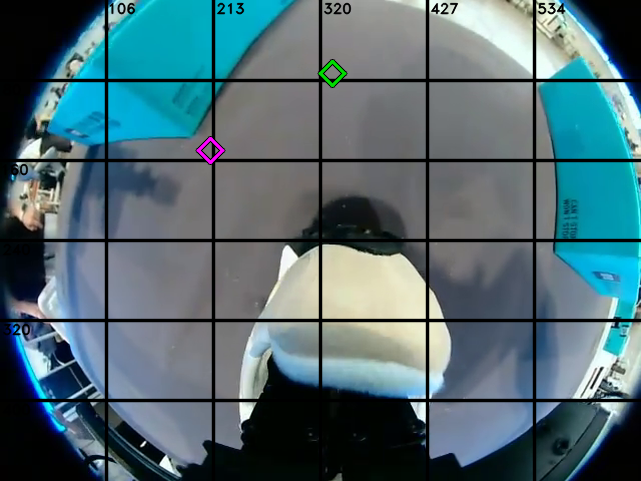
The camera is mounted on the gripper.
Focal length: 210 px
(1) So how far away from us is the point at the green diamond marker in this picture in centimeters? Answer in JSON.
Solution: {"value_cm": 14.5}
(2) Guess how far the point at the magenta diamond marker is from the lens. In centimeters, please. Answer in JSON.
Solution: {"value_cm": 14.7}
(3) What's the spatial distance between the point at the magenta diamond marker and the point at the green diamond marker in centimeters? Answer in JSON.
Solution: {"value_cm": 12.9}
